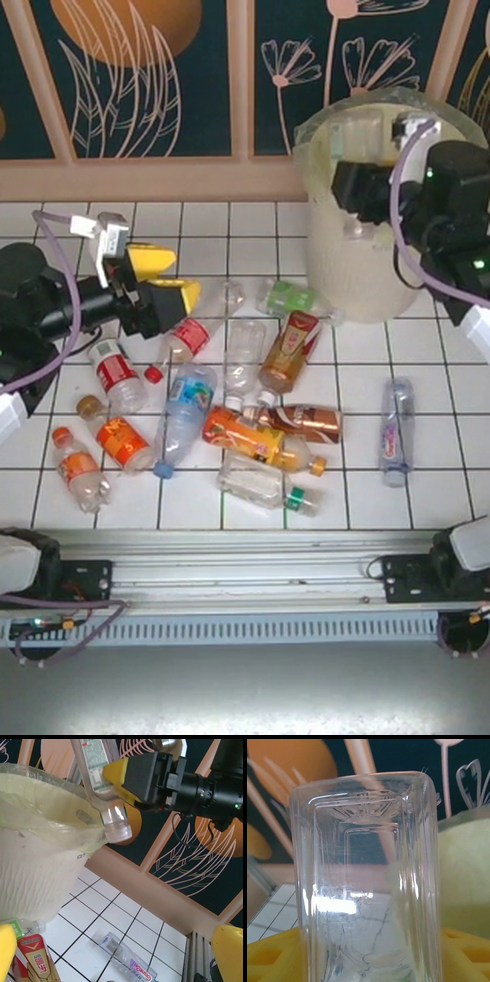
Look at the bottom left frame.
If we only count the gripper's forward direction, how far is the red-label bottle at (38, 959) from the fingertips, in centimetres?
18.4cm.
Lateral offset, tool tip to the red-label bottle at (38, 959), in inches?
5.5in left.
